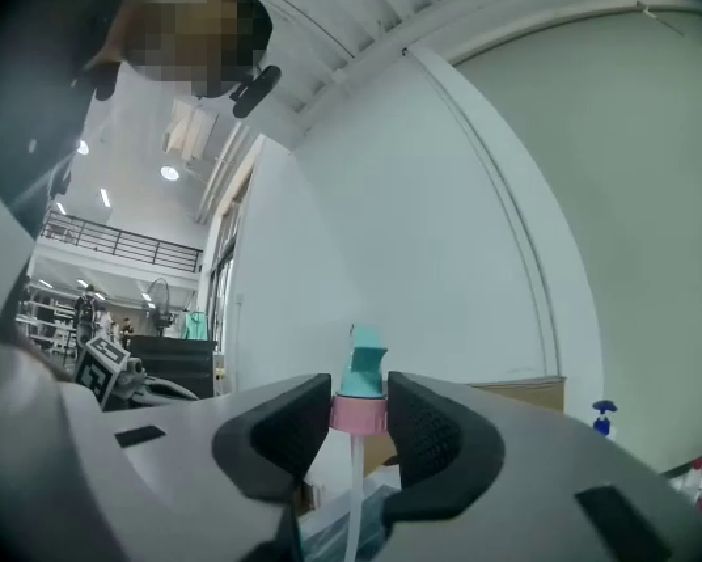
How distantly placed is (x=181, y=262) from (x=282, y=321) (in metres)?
6.225

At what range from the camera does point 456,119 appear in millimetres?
543

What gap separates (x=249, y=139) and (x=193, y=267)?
162.29 inches

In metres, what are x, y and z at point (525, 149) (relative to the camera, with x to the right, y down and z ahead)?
(0.472, -0.354, 0.362)

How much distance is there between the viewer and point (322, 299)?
2.820 feet

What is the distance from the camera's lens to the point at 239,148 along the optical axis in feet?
12.328

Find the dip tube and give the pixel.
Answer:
(354, 520)

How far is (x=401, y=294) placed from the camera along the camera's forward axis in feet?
1.961

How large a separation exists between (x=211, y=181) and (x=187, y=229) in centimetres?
185.7

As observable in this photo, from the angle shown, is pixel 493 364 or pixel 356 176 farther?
pixel 356 176

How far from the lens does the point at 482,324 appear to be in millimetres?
425

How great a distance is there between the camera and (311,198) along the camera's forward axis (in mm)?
1105

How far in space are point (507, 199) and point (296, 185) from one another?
4.191 feet

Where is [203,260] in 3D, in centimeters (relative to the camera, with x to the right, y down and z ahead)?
(-425.6, -57.4, 499.9)

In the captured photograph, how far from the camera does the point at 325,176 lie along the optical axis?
1.049 meters

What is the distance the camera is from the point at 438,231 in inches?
21.60

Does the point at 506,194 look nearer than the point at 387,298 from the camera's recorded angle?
Yes

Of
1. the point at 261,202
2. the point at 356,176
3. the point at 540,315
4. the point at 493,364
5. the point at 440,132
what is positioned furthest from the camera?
the point at 261,202
